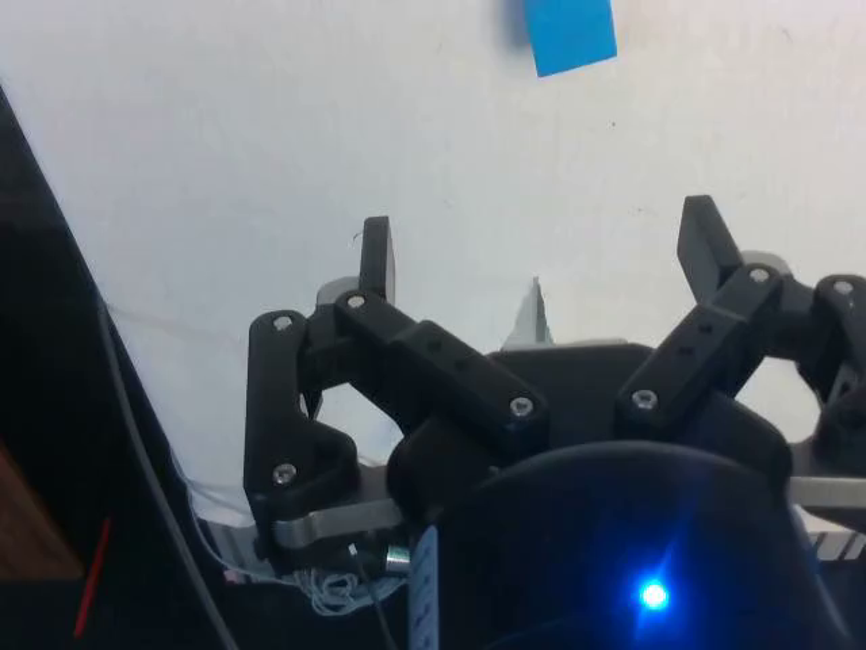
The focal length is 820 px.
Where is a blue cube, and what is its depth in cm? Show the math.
Pixel: (568, 33)
Opposite edges: (530, 39), (614, 27)
Apparent size = sqrt((614 - 530)**2 + (39 - 27)**2) = 85 px
Actual size ~ 5.1 cm
Depth = focal length * actual size / apparent size = 820 * 5.1 / 85 = 49.2 cm
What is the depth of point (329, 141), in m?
0.61
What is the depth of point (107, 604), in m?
1.13
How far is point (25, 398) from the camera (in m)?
1.02
